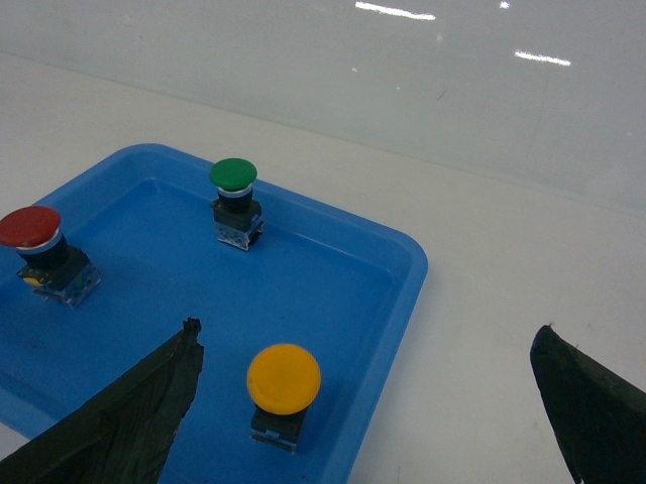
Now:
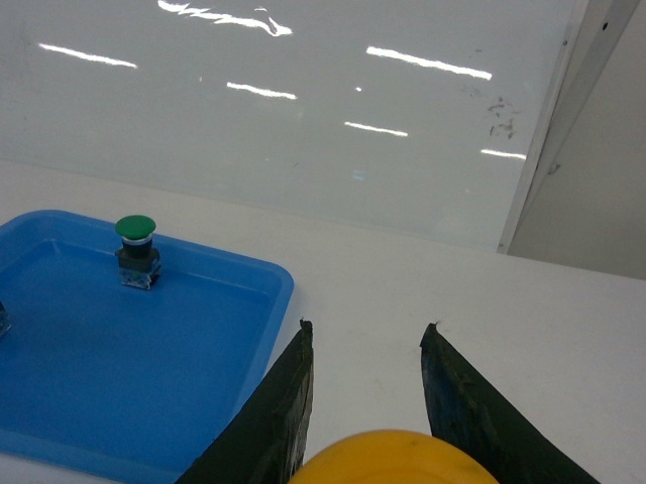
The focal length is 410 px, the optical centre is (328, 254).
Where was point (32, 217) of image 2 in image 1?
[133, 151]
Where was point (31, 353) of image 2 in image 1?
[115, 317]
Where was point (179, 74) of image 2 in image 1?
out of view
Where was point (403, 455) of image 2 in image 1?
moved
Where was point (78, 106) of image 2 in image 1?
[191, 20]
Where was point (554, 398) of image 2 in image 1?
out of view
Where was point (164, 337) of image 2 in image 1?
[258, 316]
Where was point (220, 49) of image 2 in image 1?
out of view
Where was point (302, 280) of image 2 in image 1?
[438, 258]
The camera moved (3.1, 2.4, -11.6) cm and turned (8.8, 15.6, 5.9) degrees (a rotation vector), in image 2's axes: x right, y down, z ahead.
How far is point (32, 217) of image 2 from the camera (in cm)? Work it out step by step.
Same point in image 1: (133, 151)
Lens distortion: small
Without the rotation = (133, 151) rotated by (-8.8, -15.6, -5.9) degrees = (-30, 233)
Disparity in x = -30 - 32 = -62 px
Pixels from centre = -30 - 328 = -358 px
Depth = (focal length * move right - pixels from centre * move ahead) / disparity = (410 * 3.1 - (-358) * (-11.6)) / (-62) = (1271 - 4152.8) / (-62) = -2881.8 / (-62) = 46.5 cm
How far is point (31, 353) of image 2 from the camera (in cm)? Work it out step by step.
Same point in image 1: (115, 317)
Lens distortion: small
Without the rotation = (115, 317) rotated by (-8.8, -15.6, -5.9) degrees = (-56, 440)
Disparity in x = -56 - 31 = -87 px
Pixels from centre = -56 - 328 = -384 px
Depth = (focal length * move right - pixels from centre * move ahead) / disparity = (410 * 3.1 - (-384) * (-11.6)) / (-87) = (1271 - 4454.4) / (-87) = -3183.4 / (-87) = 36.6 cm
